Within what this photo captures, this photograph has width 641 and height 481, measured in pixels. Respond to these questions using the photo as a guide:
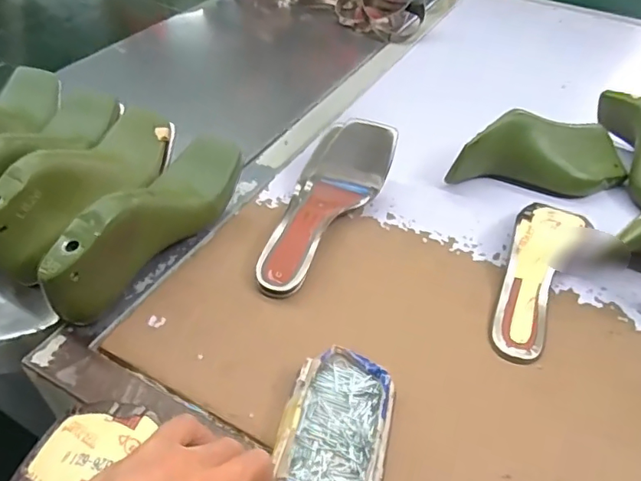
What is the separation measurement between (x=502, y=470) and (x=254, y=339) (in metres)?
0.227

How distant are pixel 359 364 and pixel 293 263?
0.126 meters

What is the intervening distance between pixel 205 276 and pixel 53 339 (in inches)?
5.77

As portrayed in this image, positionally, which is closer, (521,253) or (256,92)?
(521,253)

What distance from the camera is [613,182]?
2.094ft

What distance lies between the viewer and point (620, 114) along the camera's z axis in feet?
2.255

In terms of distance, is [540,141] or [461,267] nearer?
[461,267]

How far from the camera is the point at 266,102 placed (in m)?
1.511

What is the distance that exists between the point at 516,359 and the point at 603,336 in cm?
9.6

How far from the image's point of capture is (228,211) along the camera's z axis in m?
0.588

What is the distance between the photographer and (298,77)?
145.0cm

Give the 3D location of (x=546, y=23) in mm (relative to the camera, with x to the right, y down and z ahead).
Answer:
(446, -428, 1019)

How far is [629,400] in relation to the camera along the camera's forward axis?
44.1cm

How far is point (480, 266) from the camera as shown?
0.545 metres

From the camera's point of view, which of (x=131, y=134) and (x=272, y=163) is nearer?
(x=131, y=134)

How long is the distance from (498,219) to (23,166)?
1.639ft

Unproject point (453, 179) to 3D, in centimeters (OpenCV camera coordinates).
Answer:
(16.4, -7.5, 63.7)

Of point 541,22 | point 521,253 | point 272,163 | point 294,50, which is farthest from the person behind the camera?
point 294,50

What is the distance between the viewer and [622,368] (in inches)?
18.19

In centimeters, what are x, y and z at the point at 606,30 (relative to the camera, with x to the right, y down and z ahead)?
(56.9, -41.7, 102.6)

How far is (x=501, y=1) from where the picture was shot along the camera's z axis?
108.0 cm

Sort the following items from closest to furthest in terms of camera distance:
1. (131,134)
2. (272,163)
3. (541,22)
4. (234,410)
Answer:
1. (234,410)
2. (131,134)
3. (272,163)
4. (541,22)

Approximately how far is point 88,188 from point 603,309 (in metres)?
0.528
